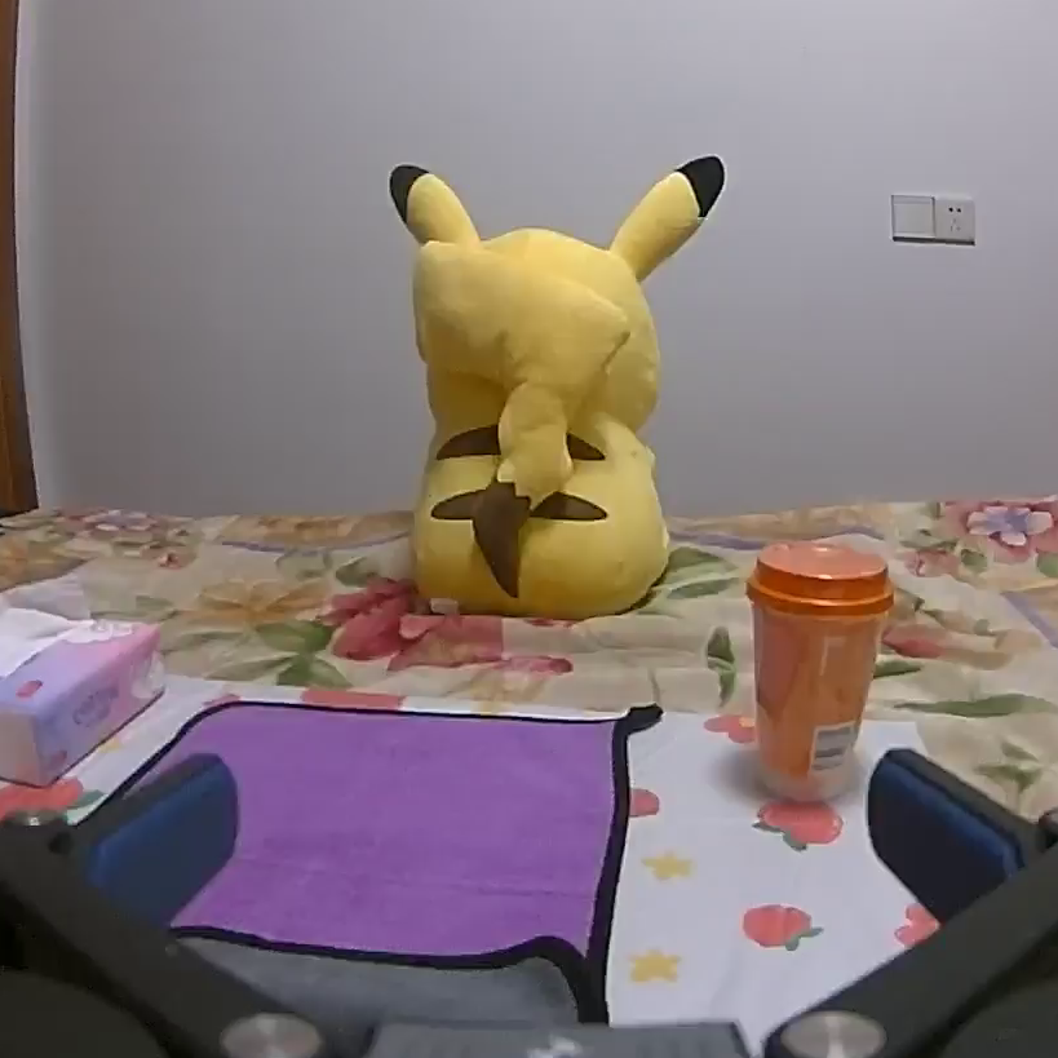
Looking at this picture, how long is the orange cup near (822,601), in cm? I'd put the orange cup near (822,601) at 14.3 cm.
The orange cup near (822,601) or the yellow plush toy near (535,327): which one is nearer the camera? I'd say the orange cup.
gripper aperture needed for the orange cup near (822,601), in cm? Something like 6.4 cm.
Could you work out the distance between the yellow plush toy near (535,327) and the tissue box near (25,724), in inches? I'd say 19.8 in.
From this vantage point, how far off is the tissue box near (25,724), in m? Roughly 0.496 m from the viewpoint.
